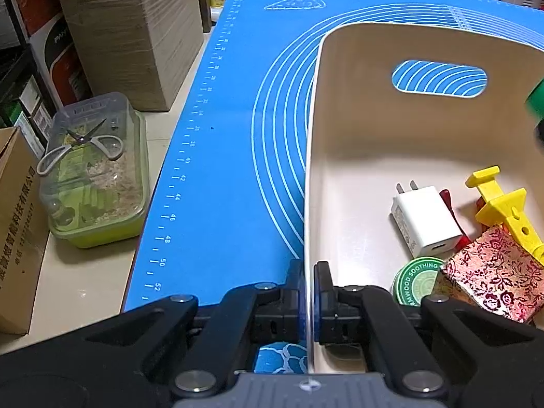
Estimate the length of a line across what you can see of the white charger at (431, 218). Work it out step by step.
Real size ≈ 3.9 cm
Edges: (401, 234), (449, 209)
Size in pixels = √((449 − 401)² + (234 − 209)²) = 54 px
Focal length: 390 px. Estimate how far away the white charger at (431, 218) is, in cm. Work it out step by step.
Distance from the camera = focal length × real size / size in pixels = 390 × 3.9 / 54 = 28.2 cm
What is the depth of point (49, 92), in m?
0.845
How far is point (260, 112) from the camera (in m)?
0.369
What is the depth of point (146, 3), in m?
0.783
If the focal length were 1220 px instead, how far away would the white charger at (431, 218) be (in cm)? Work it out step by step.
Distance from the camera = focal length × real size / size in pixels = 1220 × 3.9 / 54 = 88.1 cm
